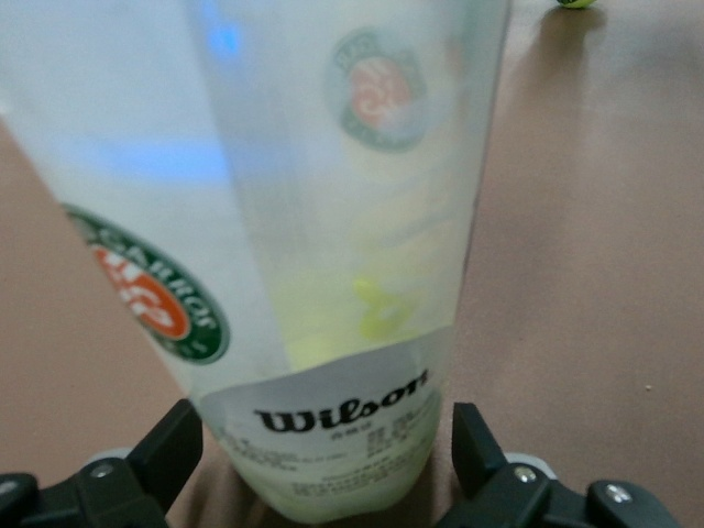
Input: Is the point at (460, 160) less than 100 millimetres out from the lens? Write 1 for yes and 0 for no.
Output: 1
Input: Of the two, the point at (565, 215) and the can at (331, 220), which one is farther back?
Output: The point at (565, 215).
